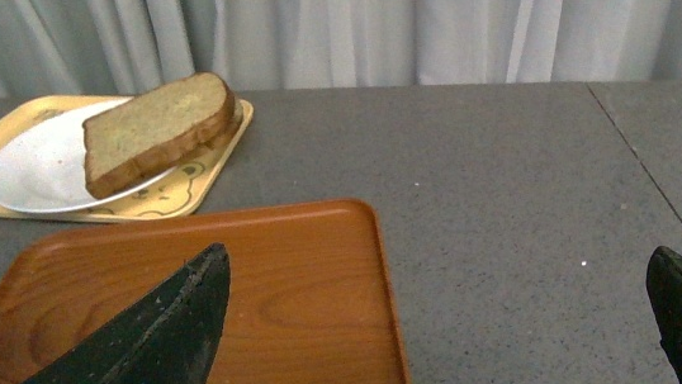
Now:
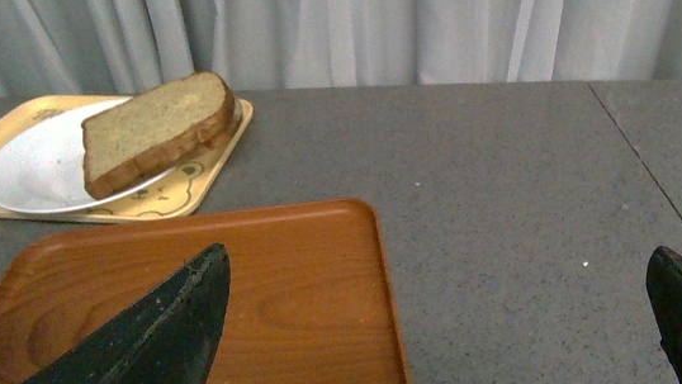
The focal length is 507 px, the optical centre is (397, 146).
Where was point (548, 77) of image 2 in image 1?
[547, 78]
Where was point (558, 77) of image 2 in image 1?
[557, 79]
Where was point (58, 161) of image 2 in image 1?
[60, 161]
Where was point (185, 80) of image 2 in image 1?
[186, 80]
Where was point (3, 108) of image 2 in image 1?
[4, 108]
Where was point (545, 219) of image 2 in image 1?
[544, 219]
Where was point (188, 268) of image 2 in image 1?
on the gripper
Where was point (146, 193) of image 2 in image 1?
[146, 193]
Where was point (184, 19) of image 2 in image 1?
[184, 19]
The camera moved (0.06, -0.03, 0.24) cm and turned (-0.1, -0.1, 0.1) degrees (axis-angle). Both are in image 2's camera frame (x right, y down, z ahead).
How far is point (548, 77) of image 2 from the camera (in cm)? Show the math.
In image 1: (547, 78)
Lens distortion: small
With the camera's turn undone = (547, 78) rotated by (0.1, 0.1, -0.1) degrees = (548, 77)
Parallax in x = 548 - 548 = 0 px, too small to triangulate
Depth: about 68.7 cm
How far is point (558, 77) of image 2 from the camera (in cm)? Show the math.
In image 1: (557, 79)
Lens distortion: small
With the camera's turn undone = (557, 79) rotated by (0.1, 0.1, -0.1) degrees = (558, 78)
Parallax in y = 78 - 77 = 1 px, too small to triangulate
Depth: about 69.3 cm
